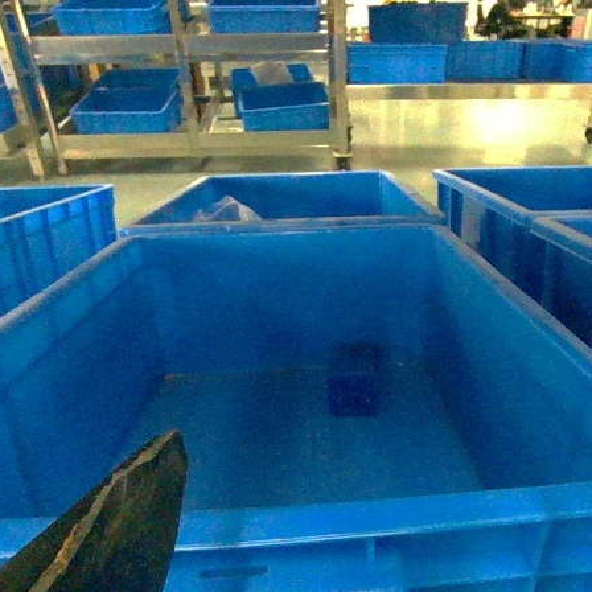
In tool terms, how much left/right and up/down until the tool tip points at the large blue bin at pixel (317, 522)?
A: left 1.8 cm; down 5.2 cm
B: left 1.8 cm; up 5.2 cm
A
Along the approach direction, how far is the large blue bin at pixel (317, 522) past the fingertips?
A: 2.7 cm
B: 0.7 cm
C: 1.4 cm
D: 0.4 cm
A
